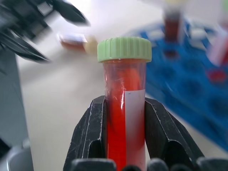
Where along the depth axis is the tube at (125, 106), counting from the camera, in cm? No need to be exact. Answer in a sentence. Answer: From the viewpoint of this photo, the tube at (125, 106) is 8 centimeters away.
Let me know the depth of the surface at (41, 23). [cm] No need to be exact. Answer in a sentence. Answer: The surface at (41, 23) appears at a camera distance of 20 centimeters.
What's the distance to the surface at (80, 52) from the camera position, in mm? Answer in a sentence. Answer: The camera sees the surface at (80, 52) at a depth of 348 millimeters.
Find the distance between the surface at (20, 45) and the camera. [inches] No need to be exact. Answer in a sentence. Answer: From the viewpoint of this photo, the surface at (20, 45) is 7 inches away.
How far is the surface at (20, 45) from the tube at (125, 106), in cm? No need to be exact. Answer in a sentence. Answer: Between the surface at (20, 45) and the tube at (125, 106), the distance is 17 centimeters.
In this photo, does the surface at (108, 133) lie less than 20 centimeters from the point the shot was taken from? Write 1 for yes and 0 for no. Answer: 1
